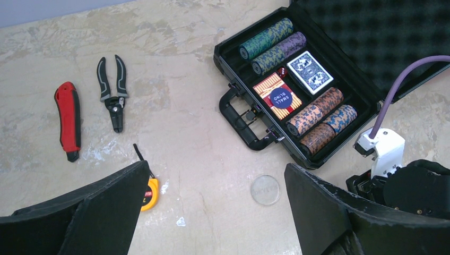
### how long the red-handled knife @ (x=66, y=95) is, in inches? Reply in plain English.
Judging from the image, the red-handled knife @ (x=66, y=95) is about 6.3 inches long.

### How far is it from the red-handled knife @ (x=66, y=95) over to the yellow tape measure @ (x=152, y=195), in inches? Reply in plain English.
The estimated distance from the yellow tape measure @ (x=152, y=195) to the red-handled knife @ (x=66, y=95) is 10.4 inches.

